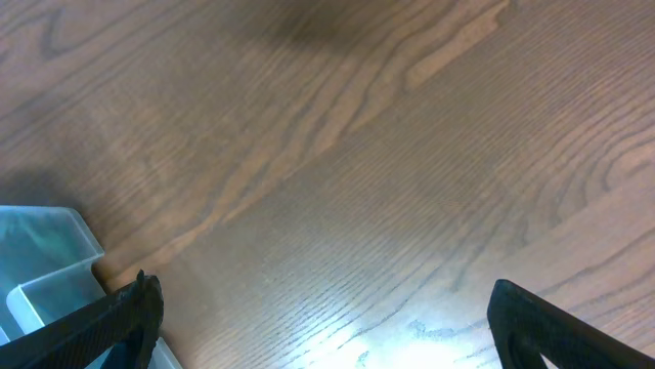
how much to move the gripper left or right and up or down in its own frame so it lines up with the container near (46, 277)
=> 23.0 cm to the left, then 11.2 cm down
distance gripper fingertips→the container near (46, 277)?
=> 29.2 cm
